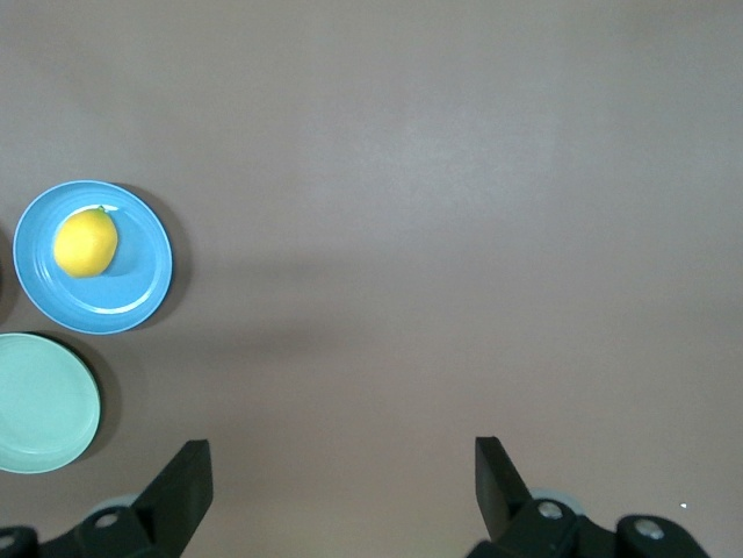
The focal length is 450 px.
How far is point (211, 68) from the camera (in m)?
0.566
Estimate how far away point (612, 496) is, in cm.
67.0
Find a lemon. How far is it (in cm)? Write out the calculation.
Position in the image: (86, 241)
Edges: (71, 216), (99, 272)
Span in the image = sqrt((99 - 71)^2 + (272 - 216)^2) = 63 px
Actual span ≈ 7.4 cm
Depth = focal length * actual span / span in the image = 450 * 7.4 / 63 = 52.9 cm
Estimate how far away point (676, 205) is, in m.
0.602
